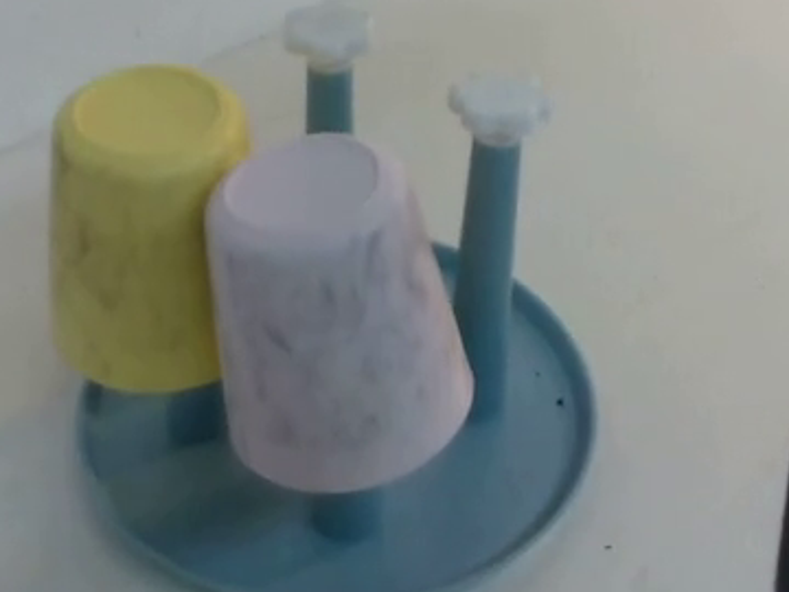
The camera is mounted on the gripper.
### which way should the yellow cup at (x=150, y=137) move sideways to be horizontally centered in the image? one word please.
right

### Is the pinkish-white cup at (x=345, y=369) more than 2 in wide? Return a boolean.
True

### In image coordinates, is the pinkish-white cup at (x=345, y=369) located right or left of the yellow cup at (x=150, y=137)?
right

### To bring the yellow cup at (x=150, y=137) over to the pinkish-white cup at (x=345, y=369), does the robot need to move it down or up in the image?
down

